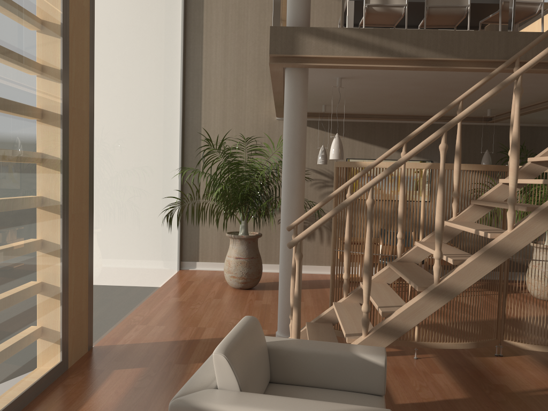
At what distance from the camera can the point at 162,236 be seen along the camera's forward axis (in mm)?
6354

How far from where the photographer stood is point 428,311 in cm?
285

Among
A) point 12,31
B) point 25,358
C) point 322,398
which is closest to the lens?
point 322,398

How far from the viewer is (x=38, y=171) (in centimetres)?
307

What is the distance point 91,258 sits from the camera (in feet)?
13.0

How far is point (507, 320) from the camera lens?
5184 mm

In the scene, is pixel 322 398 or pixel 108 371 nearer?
pixel 322 398

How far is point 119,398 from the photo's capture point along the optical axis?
3139mm

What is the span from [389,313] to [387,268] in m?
0.89

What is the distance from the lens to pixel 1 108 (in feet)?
8.69

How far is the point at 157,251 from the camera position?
608 cm

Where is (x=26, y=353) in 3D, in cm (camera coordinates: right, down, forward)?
(-156, 93, 299)

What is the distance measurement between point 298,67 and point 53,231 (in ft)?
7.47

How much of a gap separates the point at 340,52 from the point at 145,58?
2.54 m

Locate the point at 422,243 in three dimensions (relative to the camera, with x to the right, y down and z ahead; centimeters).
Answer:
(114, 29, 365)

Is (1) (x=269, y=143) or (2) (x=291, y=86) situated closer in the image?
(2) (x=291, y=86)

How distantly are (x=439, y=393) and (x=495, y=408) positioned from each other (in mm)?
362

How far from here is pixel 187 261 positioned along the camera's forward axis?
7.46m

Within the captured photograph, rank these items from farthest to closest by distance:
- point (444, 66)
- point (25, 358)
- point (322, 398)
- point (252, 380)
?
point (444, 66)
point (25, 358)
point (322, 398)
point (252, 380)

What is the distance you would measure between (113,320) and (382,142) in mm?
4699

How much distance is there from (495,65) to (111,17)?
3.34m

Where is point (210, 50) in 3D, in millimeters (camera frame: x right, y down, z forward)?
(-979, -2371, 7263)

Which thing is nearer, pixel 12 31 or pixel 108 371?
pixel 12 31
